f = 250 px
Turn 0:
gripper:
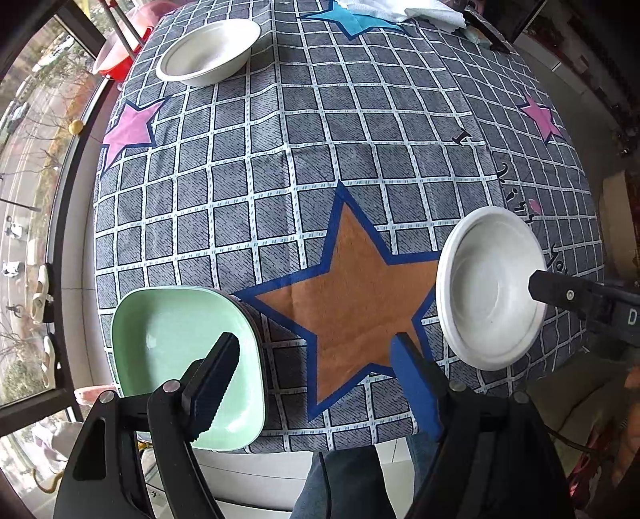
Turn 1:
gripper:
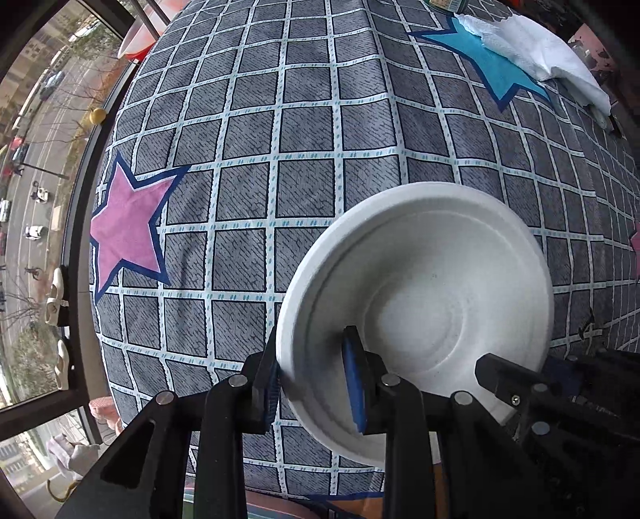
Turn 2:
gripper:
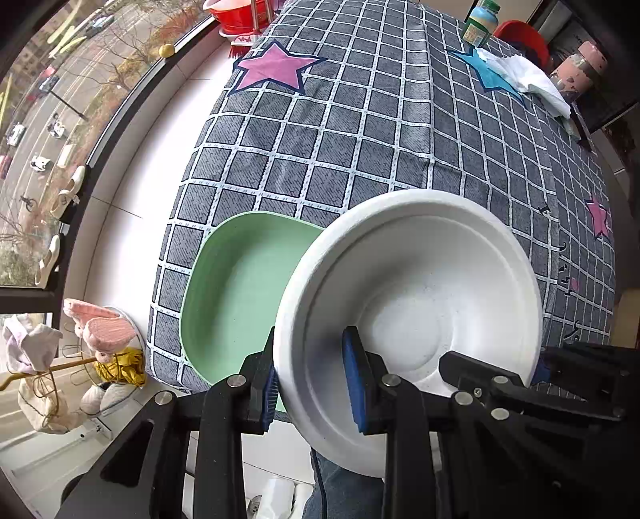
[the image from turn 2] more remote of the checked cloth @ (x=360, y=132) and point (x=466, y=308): checked cloth @ (x=360, y=132)
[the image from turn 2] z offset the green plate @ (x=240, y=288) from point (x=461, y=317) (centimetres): 6
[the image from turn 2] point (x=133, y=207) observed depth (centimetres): 73
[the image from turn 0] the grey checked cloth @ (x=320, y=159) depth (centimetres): 19
